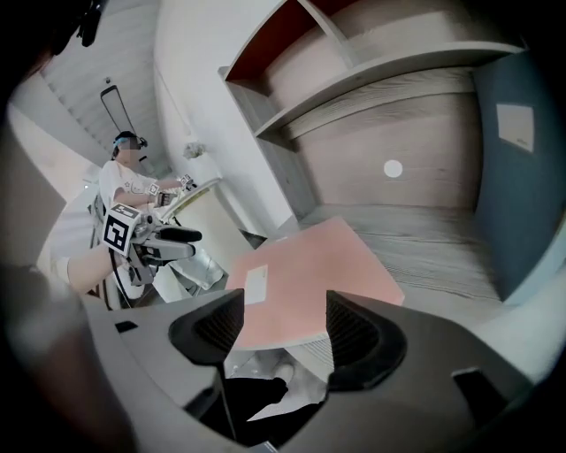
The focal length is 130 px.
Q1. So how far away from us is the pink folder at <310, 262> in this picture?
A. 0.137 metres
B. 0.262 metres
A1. B

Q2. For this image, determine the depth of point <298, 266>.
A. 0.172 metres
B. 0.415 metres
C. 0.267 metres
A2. C

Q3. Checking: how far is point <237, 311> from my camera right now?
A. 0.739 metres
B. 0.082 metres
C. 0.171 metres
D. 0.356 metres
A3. B

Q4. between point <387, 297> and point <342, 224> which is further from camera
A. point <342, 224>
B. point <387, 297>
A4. A

